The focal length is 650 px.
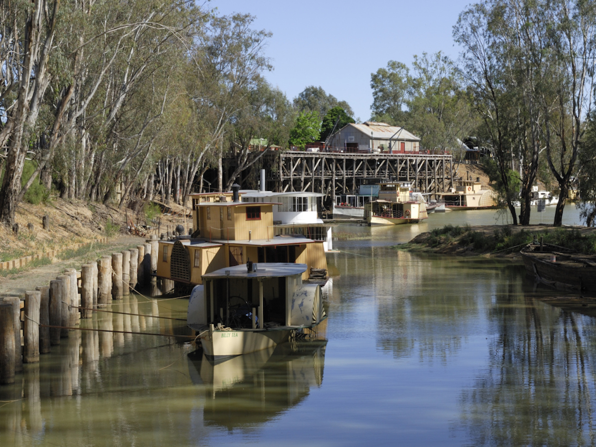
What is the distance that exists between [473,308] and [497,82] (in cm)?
2214

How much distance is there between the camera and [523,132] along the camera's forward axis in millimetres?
41673

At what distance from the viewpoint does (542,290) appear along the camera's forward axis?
25558 mm

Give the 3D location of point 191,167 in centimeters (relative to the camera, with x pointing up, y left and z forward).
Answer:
(549, 1043, 6381)

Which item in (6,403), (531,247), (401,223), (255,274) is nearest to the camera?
(6,403)

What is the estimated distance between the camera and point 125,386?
46.9 feet

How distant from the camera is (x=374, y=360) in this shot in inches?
639

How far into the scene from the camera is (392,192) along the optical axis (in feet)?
217

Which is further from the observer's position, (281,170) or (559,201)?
(281,170)

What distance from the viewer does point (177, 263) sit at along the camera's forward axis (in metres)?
25.2

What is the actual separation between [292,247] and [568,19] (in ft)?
74.4

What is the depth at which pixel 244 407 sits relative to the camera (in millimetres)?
13201

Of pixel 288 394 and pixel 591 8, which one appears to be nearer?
pixel 288 394

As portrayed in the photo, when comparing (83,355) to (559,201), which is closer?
(83,355)

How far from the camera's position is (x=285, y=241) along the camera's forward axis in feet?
80.4

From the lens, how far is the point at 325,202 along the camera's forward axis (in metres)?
76.6

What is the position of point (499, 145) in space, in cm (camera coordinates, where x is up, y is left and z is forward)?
(509, -1318, 4252)

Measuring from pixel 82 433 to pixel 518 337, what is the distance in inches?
482

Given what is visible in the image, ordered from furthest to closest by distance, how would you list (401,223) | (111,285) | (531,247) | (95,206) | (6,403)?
(401,223)
(95,206)
(531,247)
(111,285)
(6,403)

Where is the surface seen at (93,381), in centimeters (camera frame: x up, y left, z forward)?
(-354, 459, 1463)

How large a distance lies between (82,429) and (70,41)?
23.9 metres

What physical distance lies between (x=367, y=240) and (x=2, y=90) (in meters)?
27.2

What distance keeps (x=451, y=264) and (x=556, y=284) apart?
8954 mm
